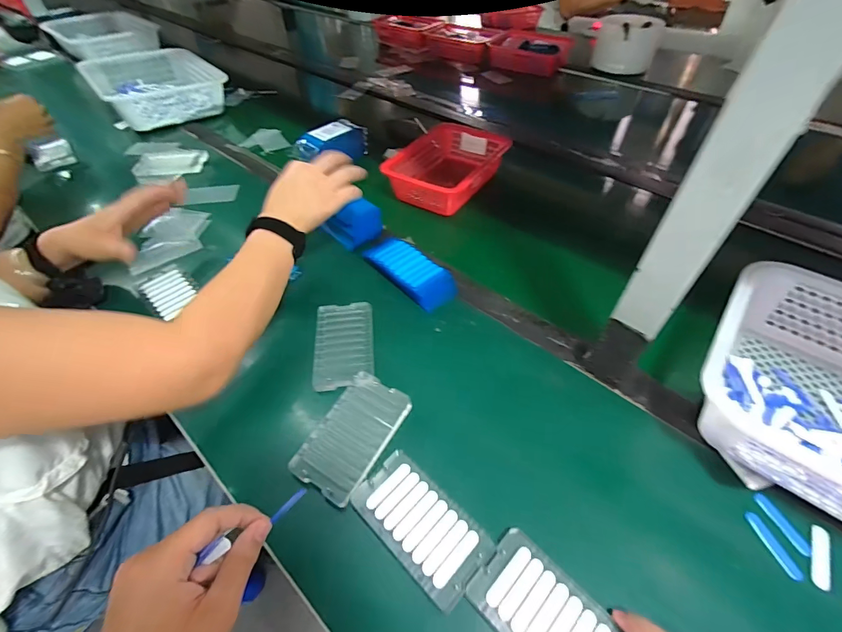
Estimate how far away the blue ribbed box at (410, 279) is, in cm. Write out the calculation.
Edges: (380, 242), (449, 301)
Physical span: about 12.7 cm
Apparent span = sqrt((449 - 380)^2 + (301 - 242)^2) = 91 px
Focal length: about 390 px
Distance = focal length * physical span / apparent span = 390 * 12.7 / 91 = 54.4 cm
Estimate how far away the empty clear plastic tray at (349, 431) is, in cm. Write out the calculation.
Edges: (396, 389), (322, 495)
Physical span: about 13.1 cm
Apparent span = sqrt((396 - 322)^2 + (495 - 389)^2) = 129 px
Distance = focal length * physical span / apparent span = 390 * 13.1 / 129 = 39.6 cm
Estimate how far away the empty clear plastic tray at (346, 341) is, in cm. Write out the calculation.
Edges: (335, 305), (335, 390)
Physical span: about 10.5 cm
Apparent span = 390 - 305 = 85 px
Distance = focal length * physical span / apparent span = 390 * 10.5 / 85 = 48.2 cm
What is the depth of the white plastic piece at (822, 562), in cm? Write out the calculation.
Edges: (820, 526), (820, 589)
Physical span: about 5.3 cm
Apparent span = 589 - 526 = 63 px
Distance = focal length * physical span / apparent span = 390 * 5.3 / 63 = 32.8 cm
